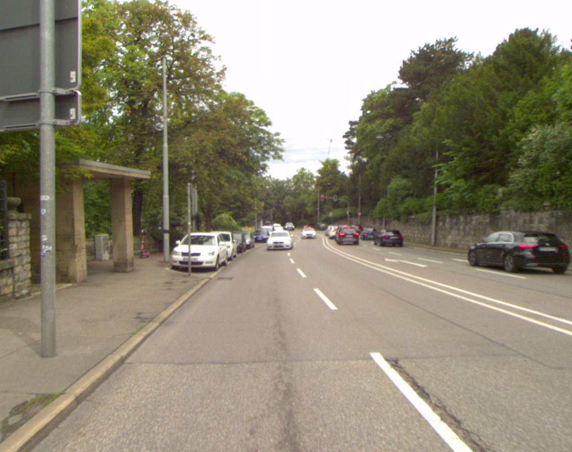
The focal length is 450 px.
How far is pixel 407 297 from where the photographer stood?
12125 millimetres

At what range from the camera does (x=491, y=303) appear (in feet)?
36.3

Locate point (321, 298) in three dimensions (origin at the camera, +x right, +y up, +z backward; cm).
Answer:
(90, -197, -1210)

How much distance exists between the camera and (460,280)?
53.5 ft

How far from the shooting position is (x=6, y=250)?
827 centimetres

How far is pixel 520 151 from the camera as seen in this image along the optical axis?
68.1 ft

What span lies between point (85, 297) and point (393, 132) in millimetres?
57252

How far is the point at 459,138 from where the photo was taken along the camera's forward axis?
2804cm

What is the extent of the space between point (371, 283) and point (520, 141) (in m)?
11.2

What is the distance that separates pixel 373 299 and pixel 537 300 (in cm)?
394

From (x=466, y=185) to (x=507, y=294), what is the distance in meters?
16.0

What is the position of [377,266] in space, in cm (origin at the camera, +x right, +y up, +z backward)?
(430, -200, -2186)

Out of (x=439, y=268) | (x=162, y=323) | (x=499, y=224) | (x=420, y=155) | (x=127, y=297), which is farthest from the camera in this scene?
(x=420, y=155)

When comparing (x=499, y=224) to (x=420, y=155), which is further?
(x=420, y=155)

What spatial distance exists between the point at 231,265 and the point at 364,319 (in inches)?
494

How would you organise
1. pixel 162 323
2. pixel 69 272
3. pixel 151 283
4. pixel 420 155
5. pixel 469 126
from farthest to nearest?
pixel 420 155 → pixel 469 126 → pixel 151 283 → pixel 69 272 → pixel 162 323

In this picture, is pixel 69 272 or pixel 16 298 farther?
pixel 69 272

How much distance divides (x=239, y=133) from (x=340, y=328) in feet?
58.3

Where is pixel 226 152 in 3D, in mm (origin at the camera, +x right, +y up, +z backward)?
(-3715, 4392, -26669)

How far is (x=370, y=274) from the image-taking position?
1830 cm

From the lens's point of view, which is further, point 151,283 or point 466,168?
point 466,168

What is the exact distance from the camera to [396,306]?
10.8m

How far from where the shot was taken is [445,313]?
974 cm
